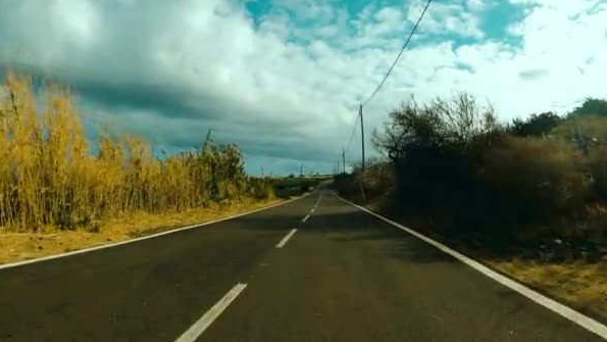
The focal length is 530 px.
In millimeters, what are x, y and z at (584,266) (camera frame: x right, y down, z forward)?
(4765, 1629, 8999)

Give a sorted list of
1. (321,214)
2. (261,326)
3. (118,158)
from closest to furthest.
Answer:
1. (261,326)
2. (118,158)
3. (321,214)

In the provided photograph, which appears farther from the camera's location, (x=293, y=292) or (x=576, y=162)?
(x=576, y=162)

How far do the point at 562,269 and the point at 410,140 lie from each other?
15786mm

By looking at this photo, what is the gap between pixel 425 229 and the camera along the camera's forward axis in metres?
17.5

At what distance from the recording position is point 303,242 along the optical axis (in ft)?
44.2

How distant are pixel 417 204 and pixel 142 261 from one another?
52.2ft

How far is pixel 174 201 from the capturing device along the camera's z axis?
2659 centimetres

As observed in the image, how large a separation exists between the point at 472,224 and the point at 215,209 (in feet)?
64.5

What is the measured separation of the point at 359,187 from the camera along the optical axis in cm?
6861

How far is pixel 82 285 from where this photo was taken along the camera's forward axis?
24.7 ft

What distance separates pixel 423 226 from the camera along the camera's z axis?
735 inches

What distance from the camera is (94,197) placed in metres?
16.2

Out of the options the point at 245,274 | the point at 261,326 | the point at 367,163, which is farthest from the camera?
the point at 367,163

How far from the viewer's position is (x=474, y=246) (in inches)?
485

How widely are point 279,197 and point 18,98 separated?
182 feet

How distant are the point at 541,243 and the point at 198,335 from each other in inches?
343

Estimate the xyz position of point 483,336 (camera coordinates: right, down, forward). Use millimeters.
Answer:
(1717, 1580, 5070)

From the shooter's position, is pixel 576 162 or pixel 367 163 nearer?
pixel 576 162

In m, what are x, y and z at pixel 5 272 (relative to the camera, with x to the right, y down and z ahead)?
(-4.84, 1.64, 8.64)

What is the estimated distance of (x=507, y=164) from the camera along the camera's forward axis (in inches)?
546

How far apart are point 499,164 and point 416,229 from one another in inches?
168

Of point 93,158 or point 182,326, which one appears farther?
point 93,158
